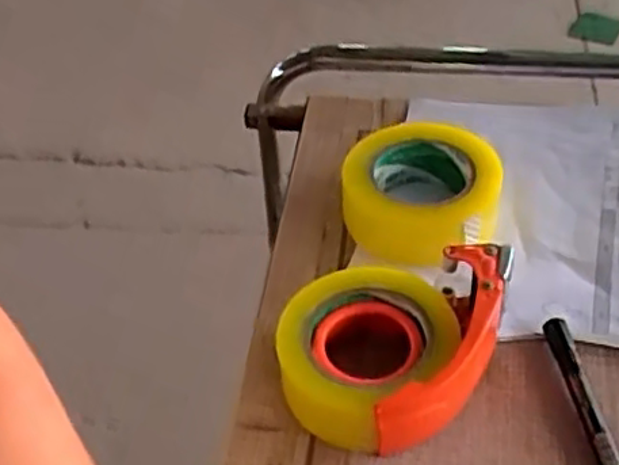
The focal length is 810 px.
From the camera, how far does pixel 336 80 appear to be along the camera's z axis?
2.624 feet

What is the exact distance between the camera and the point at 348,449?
0.518 meters

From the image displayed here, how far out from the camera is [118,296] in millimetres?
2034

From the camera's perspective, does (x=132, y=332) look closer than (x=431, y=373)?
No

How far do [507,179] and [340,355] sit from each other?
0.664ft

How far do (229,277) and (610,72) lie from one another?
128.0 centimetres

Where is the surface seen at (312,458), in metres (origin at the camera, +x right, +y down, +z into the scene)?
(0.002, 0.145, 0.520)

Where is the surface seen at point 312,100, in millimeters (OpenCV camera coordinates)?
(3, -129, 792)

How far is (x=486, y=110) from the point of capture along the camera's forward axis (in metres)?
0.725

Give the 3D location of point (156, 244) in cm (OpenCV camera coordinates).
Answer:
(-37.2, 3.0, 196.3)

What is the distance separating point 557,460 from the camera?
50.5cm

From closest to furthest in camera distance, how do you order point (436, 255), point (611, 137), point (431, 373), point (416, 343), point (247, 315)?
1. point (431, 373)
2. point (416, 343)
3. point (436, 255)
4. point (611, 137)
5. point (247, 315)

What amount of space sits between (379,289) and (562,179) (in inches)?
8.73

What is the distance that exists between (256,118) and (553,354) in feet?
1.338

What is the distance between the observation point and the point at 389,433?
487 mm

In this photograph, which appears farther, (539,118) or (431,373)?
(539,118)

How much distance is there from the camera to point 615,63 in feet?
2.388

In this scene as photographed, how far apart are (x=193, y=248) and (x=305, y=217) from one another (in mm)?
1298

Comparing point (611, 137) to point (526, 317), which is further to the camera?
point (611, 137)

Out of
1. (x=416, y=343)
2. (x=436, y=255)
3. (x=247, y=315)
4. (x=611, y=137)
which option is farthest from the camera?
(x=247, y=315)

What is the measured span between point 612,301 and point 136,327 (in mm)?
1608

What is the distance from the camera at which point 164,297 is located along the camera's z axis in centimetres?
199.4

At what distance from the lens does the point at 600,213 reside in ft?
2.068
